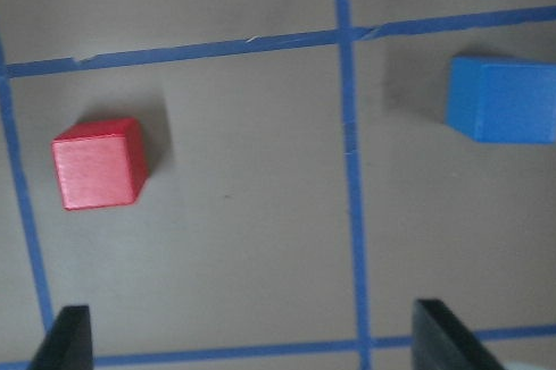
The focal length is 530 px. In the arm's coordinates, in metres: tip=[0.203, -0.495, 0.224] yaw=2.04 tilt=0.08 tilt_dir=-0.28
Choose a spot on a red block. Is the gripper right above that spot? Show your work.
Red block: at (99, 158)
Spot straight below the gripper: (243, 157)
Error right in the picture ≈ -0.091 m
Error up in the picture ≈ 0.010 m
Picture right, in the arm's axes = (cos(yaw), sin(yaw)) = (cos(2.04), sin(2.04)) = (-0.452, 0.892)
Picture up, in the arm's axes = (-sin(yaw), cos(yaw)) = (-0.892, -0.452)
Move = error right · picture right + error up · picture up = -0.091 · (-0.452, 0.892) + 0.010 · (-0.892, -0.452) = (0.032, -0.086) m
Target = tip + move = (0.203, -0.495) + (0.032, -0.086) = (0.235, -0.581) m
Distance to move = √(0.032² + (-0.086)²) = 0.092 m
Lined up (within 0.02 m)? 0.092 ≥ 0.02, so no
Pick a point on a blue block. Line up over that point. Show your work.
Blue block: at (506, 100)
Spot straight below the gripper: (243, 157)
Error right in the picture ≈ 0.159 m
Error up in the picture ≈ 0.046 m
Picture right, in the arm's axes = (cos(yaw), sin(yaw)) = (cos(2.04), sin(2.04)) = (-0.452, 0.892)
Picture up, in the arm's axes = (-sin(yaw), cos(yaw)) = (-0.892, -0.452)
Move = error right · picture right + error up · picture up = 0.159 · (-0.452, 0.892) + 0.046 · (-0.892, -0.452) = (-0.113, 0.121) m
Target = tip + move = (0.203, -0.495) + (-0.113, 0.121) = (0.090, -0.374) m
Distance to move = √((-0.113)² + 0.121²) = 0.166 m
Already lined up (within 0.02 m)? 0.166 ≥ 0.02, so no
